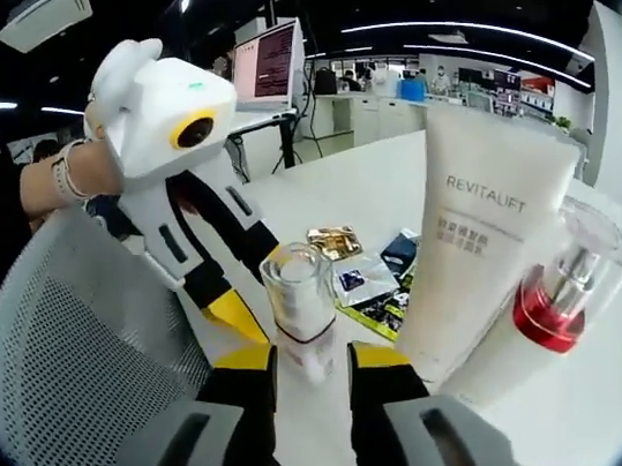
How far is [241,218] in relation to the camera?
160 mm

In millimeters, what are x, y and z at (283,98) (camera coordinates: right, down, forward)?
(-65, -313, 504)

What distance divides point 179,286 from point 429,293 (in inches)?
5.21

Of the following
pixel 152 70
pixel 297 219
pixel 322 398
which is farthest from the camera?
pixel 297 219

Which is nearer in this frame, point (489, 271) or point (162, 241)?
point (489, 271)

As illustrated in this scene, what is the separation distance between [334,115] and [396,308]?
378.4 centimetres

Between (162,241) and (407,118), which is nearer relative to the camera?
(162,241)

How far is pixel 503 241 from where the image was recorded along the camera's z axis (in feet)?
0.22

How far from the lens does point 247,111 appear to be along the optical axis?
593 mm

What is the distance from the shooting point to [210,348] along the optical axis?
19.5 cm

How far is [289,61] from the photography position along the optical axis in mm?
454

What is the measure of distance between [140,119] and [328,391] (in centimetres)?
21.0

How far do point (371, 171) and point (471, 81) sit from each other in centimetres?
501.7

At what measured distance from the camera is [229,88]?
0.347 feet

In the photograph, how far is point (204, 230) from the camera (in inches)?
14.42

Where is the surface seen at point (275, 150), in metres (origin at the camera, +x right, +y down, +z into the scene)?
(-0.319, -0.734, 2.063)

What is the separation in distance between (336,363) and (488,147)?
183mm

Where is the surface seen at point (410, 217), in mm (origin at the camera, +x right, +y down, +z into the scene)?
(150, -24, 347)

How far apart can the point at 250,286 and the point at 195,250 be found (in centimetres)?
13.7

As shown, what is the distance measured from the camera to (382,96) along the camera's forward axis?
97.71 inches

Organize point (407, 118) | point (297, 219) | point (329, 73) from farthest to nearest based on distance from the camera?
1. point (329, 73)
2. point (407, 118)
3. point (297, 219)

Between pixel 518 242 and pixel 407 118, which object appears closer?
pixel 518 242

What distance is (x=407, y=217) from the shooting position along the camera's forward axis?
1.140 feet
